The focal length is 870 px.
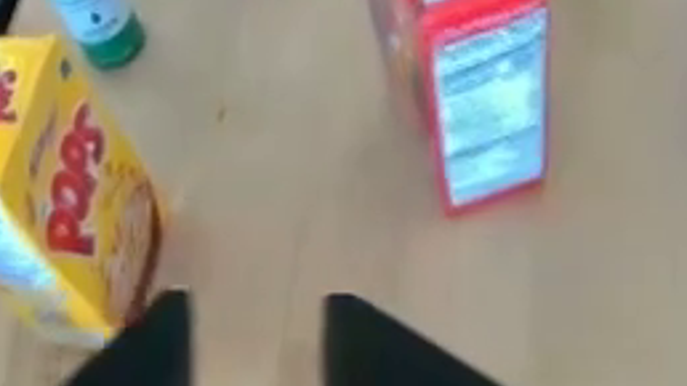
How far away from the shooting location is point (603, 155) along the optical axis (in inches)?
14.57

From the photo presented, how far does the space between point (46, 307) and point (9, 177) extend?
72 mm

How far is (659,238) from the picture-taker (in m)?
0.347

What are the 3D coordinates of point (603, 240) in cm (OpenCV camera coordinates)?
(9.6, 1.8, 35.0)

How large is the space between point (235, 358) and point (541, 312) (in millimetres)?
118

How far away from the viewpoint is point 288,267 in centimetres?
36.7

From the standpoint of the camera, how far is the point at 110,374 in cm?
7.8

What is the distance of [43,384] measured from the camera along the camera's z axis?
1.169 feet

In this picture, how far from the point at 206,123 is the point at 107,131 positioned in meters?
0.085

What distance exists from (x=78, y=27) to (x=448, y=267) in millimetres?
215

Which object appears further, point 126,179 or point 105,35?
point 105,35

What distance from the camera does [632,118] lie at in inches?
14.84

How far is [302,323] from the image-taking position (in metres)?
0.352

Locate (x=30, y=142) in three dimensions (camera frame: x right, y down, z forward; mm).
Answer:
(-106, -17, 280)

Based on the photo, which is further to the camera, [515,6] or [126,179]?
[126,179]

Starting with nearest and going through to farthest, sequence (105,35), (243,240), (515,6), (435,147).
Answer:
(515,6) → (435,147) → (243,240) → (105,35)

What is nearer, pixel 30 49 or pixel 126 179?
pixel 30 49

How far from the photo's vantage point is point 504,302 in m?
0.344

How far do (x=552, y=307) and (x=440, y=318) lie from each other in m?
0.040

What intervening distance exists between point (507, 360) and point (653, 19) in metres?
0.170

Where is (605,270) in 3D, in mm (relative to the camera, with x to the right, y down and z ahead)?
(95, 29, 344)

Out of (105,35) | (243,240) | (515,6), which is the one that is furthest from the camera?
(105,35)

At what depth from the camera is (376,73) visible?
41.3cm
